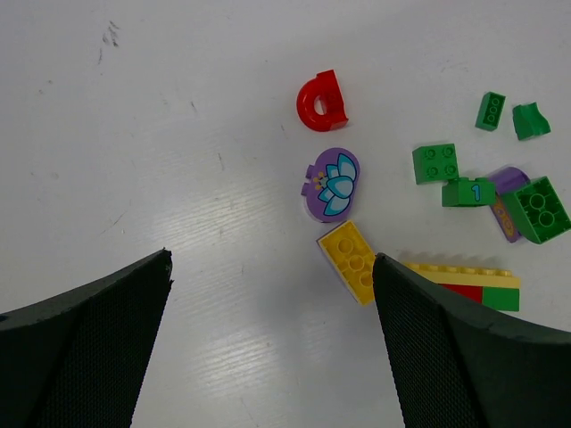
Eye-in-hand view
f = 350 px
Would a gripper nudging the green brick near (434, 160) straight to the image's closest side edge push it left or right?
right

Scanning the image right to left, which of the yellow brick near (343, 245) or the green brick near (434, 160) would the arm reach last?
the yellow brick

